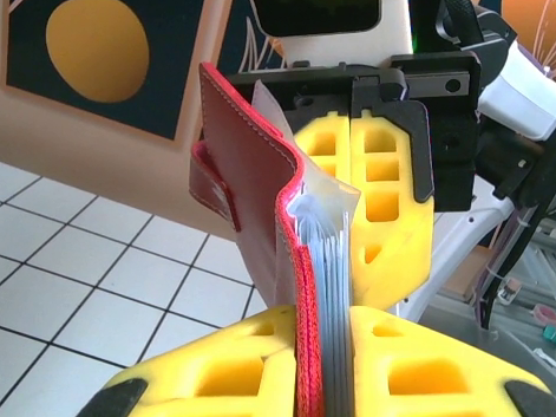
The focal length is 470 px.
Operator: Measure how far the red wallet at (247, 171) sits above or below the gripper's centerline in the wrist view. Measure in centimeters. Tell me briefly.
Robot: A correction of 0.3cm up.
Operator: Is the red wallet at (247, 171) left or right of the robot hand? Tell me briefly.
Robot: That's left.
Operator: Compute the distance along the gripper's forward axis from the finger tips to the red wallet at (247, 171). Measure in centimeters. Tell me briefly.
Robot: Estimated 6.1cm.
